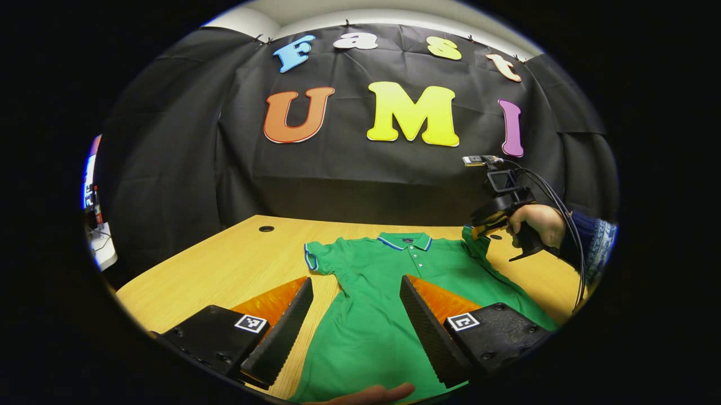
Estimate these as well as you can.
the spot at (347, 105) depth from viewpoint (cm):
56.5
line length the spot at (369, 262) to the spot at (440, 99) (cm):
66.9
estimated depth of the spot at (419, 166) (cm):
56.5
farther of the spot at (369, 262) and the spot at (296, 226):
spot at (296, 226)
